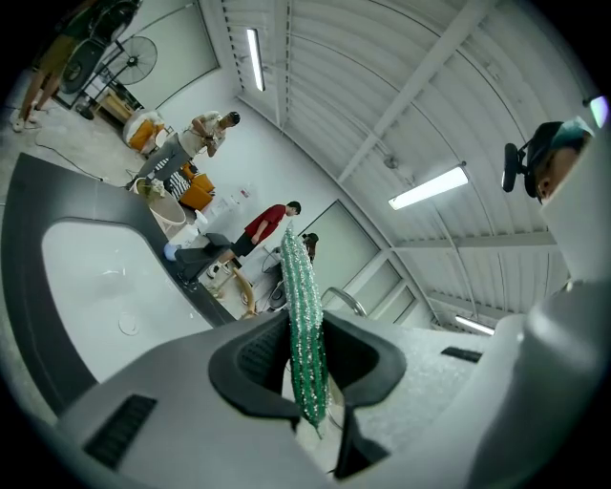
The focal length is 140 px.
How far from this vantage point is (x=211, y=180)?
2678mm

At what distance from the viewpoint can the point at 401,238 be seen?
278.6 centimetres

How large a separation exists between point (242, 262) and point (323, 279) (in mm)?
1720

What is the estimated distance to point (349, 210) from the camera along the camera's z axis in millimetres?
3083

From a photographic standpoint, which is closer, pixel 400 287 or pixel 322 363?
pixel 322 363

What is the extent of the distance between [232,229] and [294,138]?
2351mm

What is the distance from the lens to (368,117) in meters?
1.433

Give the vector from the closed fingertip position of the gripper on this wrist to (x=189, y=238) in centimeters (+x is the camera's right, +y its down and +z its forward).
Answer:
(-34.3, -6.4, 24.9)

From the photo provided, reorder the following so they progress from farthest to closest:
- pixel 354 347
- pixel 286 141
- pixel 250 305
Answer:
1. pixel 286 141
2. pixel 250 305
3. pixel 354 347

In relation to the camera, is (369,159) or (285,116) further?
(285,116)

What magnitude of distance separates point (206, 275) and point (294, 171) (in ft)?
8.451

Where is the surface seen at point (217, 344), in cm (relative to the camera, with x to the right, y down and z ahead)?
(-4.7, 5.6, 6.2)

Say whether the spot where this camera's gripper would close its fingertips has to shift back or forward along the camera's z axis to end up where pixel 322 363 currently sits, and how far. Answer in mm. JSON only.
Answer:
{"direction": "back", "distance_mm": 39}

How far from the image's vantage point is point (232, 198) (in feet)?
7.910

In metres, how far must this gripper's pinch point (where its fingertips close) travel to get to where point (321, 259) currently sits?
2.989

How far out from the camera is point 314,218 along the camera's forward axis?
9.871 ft

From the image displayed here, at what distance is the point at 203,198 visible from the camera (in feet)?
8.080

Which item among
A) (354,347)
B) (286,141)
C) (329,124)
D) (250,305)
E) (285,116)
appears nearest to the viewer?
(354,347)

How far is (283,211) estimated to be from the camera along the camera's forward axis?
210.4cm

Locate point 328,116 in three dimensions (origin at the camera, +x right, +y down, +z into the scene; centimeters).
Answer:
(41.0, -202.3, 187.6)

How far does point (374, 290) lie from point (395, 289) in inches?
23.20

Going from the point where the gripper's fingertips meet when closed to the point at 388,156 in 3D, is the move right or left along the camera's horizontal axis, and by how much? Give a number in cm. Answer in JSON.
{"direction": "right", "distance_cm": 96.1}

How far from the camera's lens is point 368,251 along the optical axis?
3.179 metres

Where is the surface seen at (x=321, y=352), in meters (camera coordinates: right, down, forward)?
(0.011, 0.068, 0.075)

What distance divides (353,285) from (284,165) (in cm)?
301.7

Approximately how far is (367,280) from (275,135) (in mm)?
3945

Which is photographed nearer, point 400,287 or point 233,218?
point 233,218
